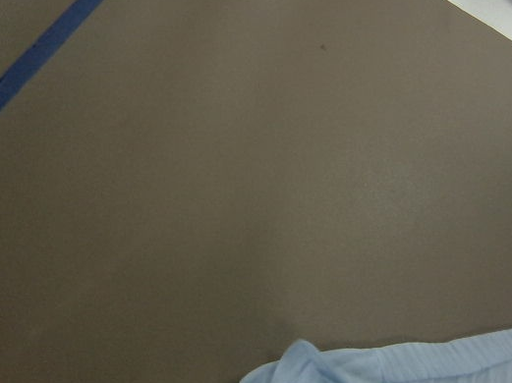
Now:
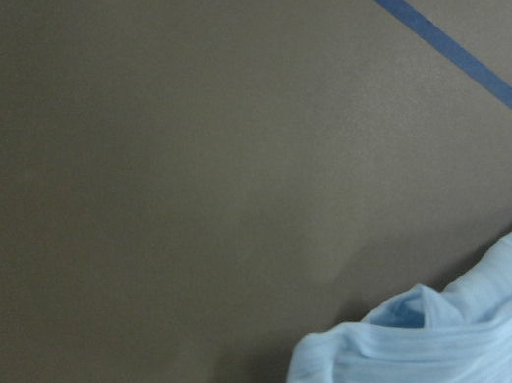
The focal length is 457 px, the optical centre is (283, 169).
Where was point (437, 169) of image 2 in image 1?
out of view
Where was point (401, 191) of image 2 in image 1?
out of view
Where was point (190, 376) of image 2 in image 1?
out of view
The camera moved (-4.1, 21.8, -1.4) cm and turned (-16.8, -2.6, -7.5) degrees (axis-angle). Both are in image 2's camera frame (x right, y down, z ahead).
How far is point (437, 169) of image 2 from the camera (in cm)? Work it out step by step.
In image 1: out of view, so can't triangulate
Estimated depth ~ 19.9 cm
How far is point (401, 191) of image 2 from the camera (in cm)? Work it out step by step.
In image 1: out of view, so can't triangulate
Estimated depth ~ 19.1 cm
